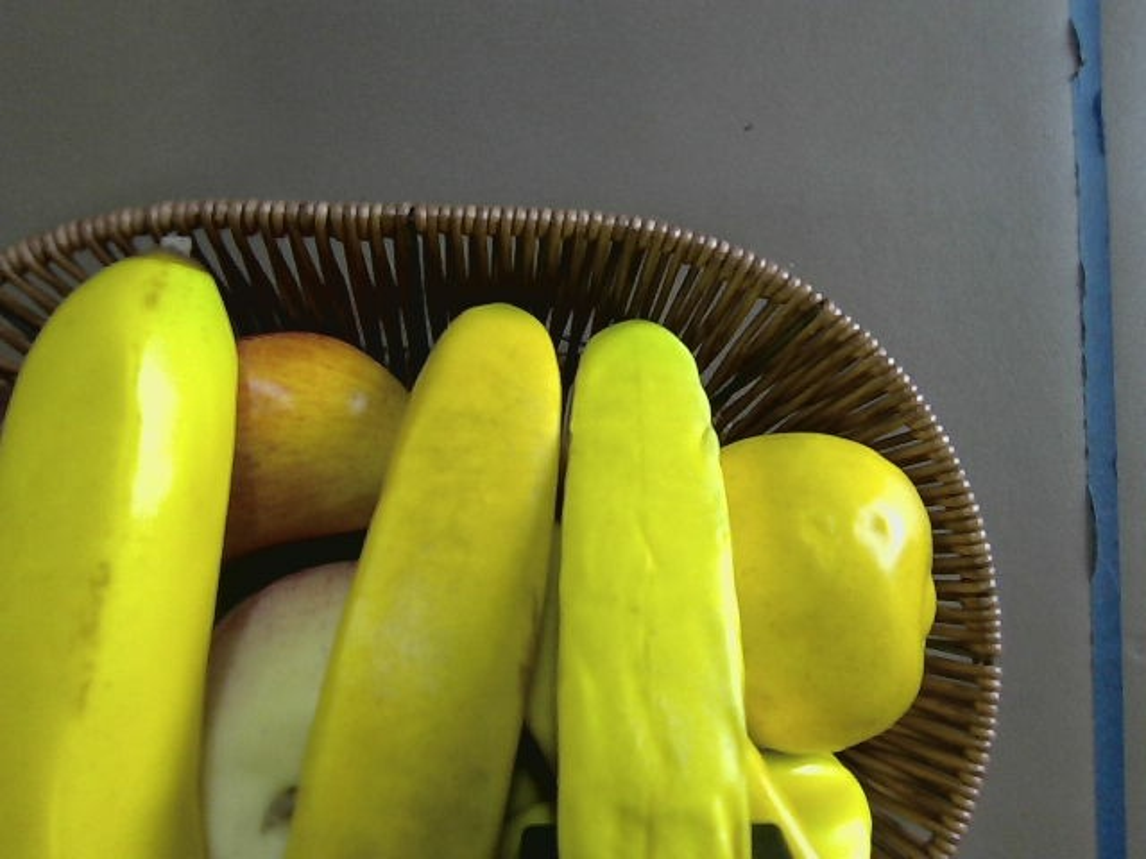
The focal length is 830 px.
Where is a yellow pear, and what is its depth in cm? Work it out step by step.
Location: (319, 403)
Endpoints: (311, 538), (325, 336)
Apparent span = sqrt((325 - 311)**2 + (538 - 336)**2) = 202 px
Actual span ~ 5.0 cm
Depth = focal length * actual span / apparent span = 830 * 5.0 / 202 = 20.5 cm
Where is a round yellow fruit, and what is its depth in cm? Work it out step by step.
Location: (829, 519)
Endpoints: (820, 433), (851, 743)
Apparent span = sqrt((851 - 820)**2 + (743 - 433)**2) = 312 px
Actual span ~ 7.2 cm
Depth = focal length * actual span / apparent span = 830 * 7.2 / 312 = 19.2 cm
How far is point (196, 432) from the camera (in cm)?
16.3
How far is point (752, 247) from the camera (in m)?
0.256
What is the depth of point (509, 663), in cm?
14.7
